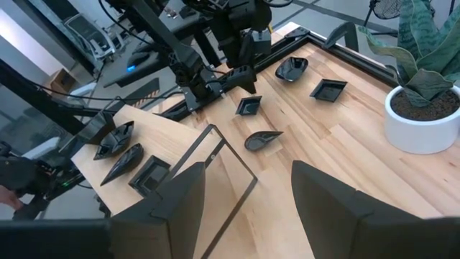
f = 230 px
Q1. With the least rotation, the arm should get the glossy black dish @ column 113, row 144 off the edge of the image. Should the camera yaw right or left?
A1. Right

Q2. With the gripper at the image centre, which of its sides is less likely to bump the potted plant, right or left?
A2. Left

Q3. Pushing the potted plant from its right side in the image, would it travel toward the edge or the middle of the photo?
A3. The middle

